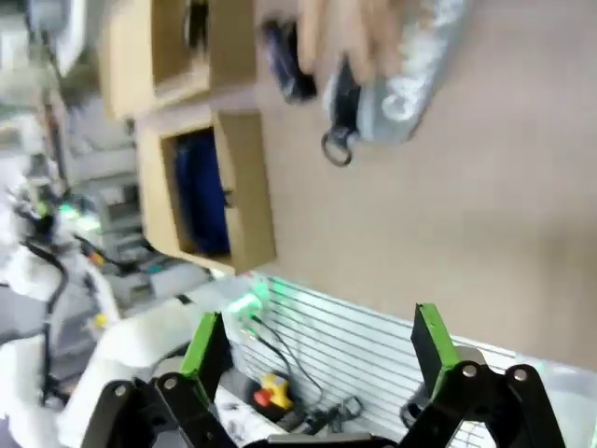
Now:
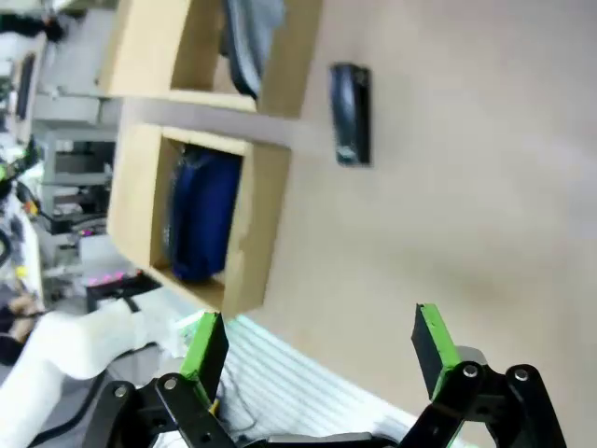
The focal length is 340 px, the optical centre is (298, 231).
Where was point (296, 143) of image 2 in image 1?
[260, 104]
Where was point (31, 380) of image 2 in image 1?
[97, 381]
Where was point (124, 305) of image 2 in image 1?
[177, 300]
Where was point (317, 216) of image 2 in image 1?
[293, 157]
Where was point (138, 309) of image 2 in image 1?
[190, 301]
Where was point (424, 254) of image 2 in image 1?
[385, 154]
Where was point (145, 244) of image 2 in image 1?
[171, 234]
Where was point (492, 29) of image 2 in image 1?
out of view
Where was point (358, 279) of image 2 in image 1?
[341, 200]
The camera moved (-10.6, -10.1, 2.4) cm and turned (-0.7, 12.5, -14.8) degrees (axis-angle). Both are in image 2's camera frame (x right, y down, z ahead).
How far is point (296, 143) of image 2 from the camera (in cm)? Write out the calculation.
Match in image 1: (260, 104)
Lens distortion: too large to triangulate
Depth by eye ~ 44.4 cm
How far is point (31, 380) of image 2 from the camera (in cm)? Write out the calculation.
Match in image 1: (97, 381)
Lens distortion: too large to triangulate
Depth by eye ~ 44.7 cm
